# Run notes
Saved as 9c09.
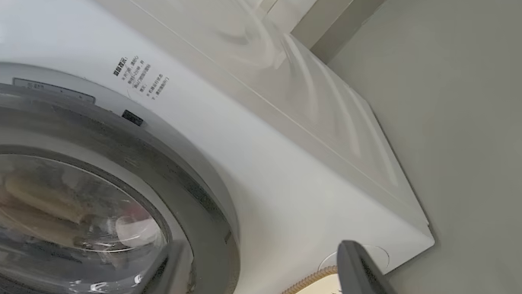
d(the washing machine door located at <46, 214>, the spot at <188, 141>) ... 0.30 m
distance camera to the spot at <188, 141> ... 0.40 m
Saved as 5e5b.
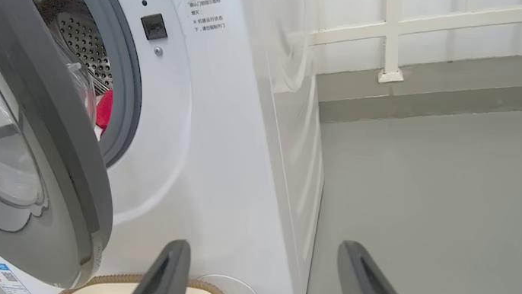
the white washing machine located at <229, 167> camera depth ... 0.41 m
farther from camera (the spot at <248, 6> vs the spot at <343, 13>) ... the spot at <343, 13>
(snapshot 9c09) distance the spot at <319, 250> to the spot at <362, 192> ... 0.12 m
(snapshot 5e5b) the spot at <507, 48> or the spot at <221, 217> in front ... the spot at <221, 217>
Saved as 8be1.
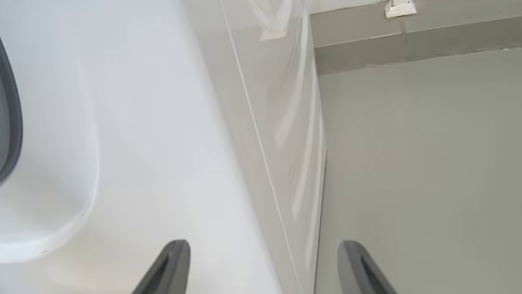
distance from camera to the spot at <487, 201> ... 0.54 m
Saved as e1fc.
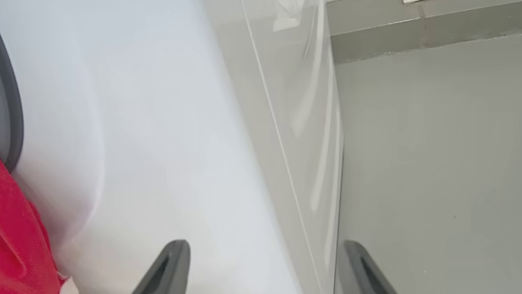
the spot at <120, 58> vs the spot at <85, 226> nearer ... the spot at <120, 58>
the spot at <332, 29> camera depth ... 0.92 m
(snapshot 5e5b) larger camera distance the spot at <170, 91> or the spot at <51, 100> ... the spot at <170, 91>
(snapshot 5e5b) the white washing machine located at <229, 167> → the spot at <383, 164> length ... 0.59 m
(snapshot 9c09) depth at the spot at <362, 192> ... 0.46 m
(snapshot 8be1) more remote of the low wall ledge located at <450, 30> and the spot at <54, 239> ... the low wall ledge located at <450, 30>
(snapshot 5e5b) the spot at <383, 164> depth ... 0.91 m
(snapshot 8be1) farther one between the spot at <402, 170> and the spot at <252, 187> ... the spot at <402, 170>
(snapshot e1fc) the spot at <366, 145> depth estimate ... 0.67 m
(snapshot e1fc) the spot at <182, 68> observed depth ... 0.18 m
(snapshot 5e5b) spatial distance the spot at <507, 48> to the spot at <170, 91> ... 1.18 m
